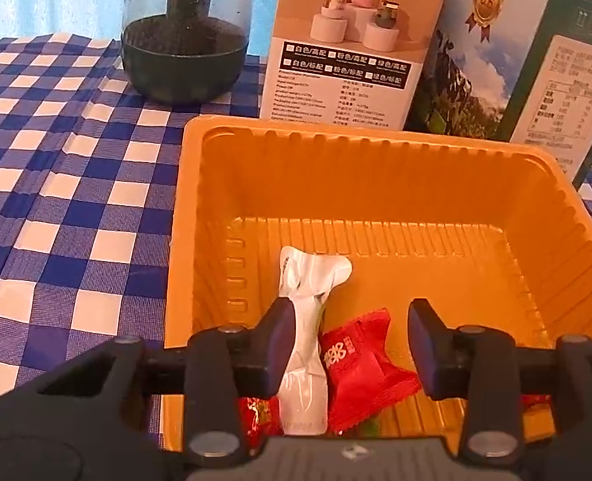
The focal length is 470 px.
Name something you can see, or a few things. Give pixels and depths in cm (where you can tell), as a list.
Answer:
- white box [359,25]: 35.4 cm
- white wrapped snack [306,337]
- red wrapped snack [363,366]: 22.3 cm
- dark glass jar [189,6]

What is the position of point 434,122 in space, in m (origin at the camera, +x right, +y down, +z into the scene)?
(0.132, -0.113, 0.433)

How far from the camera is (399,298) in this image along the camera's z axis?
30.5 cm

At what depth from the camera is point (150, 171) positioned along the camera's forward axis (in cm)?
36.1

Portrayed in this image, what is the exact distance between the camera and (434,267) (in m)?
0.328

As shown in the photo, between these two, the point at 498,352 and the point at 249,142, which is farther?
the point at 249,142

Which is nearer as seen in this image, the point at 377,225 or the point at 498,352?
the point at 498,352

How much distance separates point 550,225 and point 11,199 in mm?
401

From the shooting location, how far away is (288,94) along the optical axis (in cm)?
39.9

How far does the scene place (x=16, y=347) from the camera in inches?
9.21

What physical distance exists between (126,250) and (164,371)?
0.222m

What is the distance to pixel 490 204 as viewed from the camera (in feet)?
1.144

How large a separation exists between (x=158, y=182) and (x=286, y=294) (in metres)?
0.151

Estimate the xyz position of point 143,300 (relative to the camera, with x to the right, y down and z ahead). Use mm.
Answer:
(-92, 37, 275)

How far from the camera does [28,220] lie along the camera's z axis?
0.298 meters

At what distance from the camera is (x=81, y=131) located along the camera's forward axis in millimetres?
380

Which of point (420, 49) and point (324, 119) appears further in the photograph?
point (324, 119)

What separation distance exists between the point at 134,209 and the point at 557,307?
30.8 centimetres
